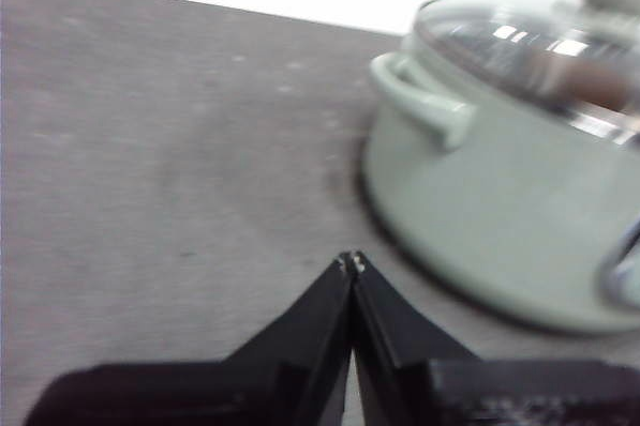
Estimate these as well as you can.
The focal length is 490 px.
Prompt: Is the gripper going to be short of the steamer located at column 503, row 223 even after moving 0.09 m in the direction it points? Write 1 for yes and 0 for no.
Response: 1

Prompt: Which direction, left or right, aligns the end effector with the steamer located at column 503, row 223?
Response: Right.

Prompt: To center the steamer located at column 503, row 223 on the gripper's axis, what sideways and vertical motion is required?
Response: Right 0.081 m, down 0.046 m.

